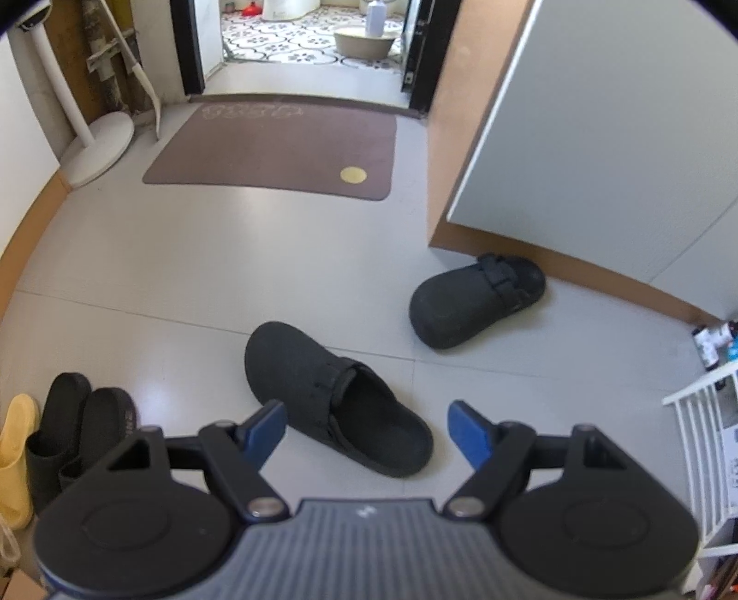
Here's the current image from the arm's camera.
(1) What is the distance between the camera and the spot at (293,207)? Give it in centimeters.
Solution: About 63 cm.
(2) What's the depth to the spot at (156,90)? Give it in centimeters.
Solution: About 71 cm.
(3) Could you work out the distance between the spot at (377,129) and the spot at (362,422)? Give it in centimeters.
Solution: About 73 cm.
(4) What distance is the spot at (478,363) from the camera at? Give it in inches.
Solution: About 21 in.
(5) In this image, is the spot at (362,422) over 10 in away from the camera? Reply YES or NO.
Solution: YES.
